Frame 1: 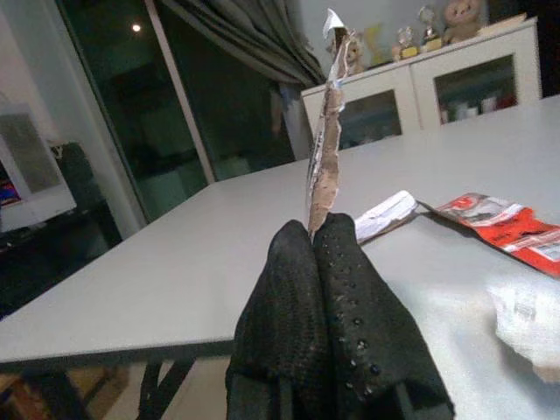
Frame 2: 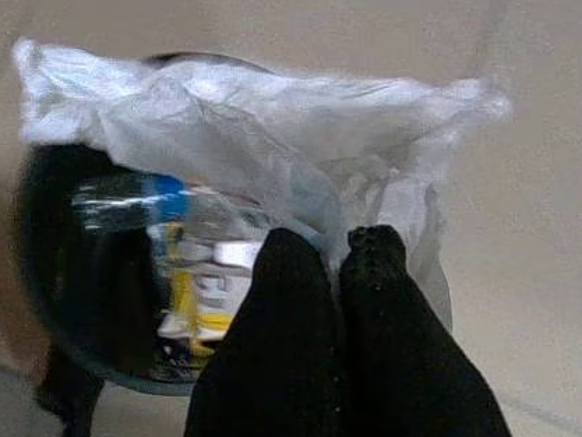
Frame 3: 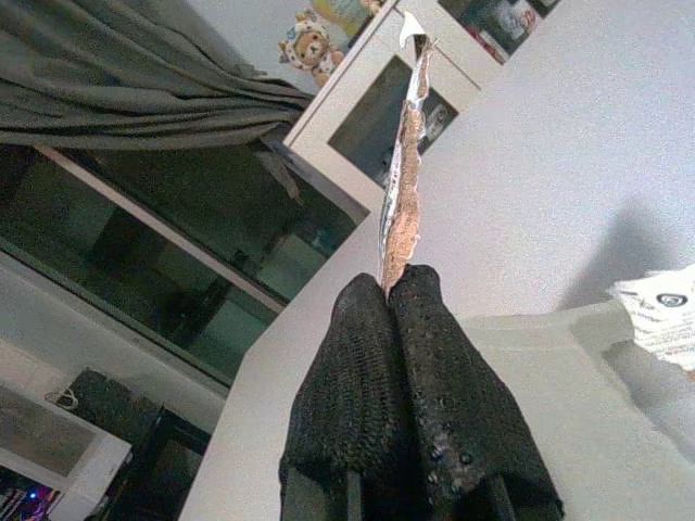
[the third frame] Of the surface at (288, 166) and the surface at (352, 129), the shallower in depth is the surface at (352, 129).
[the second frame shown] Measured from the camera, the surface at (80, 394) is 24.4 inches away.
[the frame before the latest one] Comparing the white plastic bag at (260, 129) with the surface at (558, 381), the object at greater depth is the surface at (558, 381).
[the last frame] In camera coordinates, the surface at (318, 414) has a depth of 2.4 inches.
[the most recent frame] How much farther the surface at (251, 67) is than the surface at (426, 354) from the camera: 45.7 inches.
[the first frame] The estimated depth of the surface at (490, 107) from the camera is 45.3 inches.
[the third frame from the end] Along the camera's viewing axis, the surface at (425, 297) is 8.8 inches out.
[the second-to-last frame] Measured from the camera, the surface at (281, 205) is 4.0 inches away.
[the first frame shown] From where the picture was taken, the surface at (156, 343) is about 10.4 inches away.
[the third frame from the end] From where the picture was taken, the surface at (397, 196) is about 14.0 inches away.
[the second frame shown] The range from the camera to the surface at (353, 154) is 4.7 inches.
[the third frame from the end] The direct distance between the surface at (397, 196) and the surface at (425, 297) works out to 5.9 inches.
